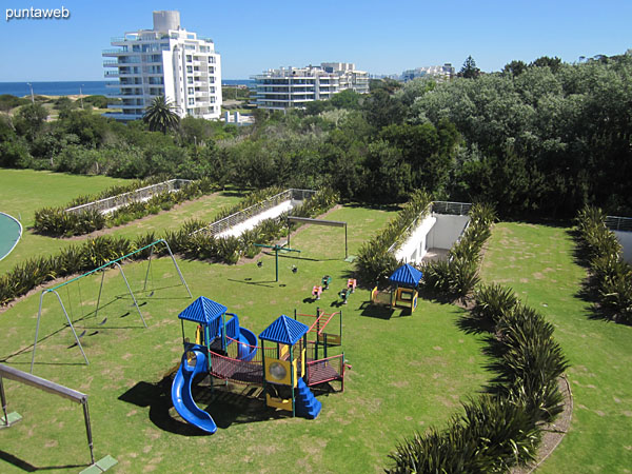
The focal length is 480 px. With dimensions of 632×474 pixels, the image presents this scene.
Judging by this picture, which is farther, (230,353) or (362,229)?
(362,229)

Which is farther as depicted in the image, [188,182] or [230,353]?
[188,182]

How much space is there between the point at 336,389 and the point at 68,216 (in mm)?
20221

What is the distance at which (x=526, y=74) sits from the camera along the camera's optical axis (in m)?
40.2

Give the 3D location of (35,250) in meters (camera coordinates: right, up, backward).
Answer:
(-14.17, -0.66, -24.38)

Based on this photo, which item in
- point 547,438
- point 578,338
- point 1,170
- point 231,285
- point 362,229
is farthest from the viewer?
point 1,170

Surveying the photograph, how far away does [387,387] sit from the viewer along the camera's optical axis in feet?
42.7

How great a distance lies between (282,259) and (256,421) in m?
12.2

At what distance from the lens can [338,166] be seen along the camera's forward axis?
35719mm

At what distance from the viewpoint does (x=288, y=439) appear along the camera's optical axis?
1102cm

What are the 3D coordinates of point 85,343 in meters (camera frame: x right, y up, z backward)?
(-7.39, -3.43, -15.50)

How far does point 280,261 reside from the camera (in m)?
23.2

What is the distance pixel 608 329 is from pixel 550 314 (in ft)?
6.03

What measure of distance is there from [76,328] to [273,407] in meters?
8.34

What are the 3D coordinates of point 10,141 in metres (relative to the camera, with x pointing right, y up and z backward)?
(-32.29, 10.06, -50.94)

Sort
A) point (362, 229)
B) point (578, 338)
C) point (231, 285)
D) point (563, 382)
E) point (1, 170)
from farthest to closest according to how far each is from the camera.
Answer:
1. point (1, 170)
2. point (362, 229)
3. point (231, 285)
4. point (578, 338)
5. point (563, 382)

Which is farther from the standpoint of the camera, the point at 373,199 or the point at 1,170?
the point at 1,170

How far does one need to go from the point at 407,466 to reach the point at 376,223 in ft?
70.5

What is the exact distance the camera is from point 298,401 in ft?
38.9

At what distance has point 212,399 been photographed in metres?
12.8

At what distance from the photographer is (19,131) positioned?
5822 cm

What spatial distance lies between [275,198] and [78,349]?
18520 millimetres

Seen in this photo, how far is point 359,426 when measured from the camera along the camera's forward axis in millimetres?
11438
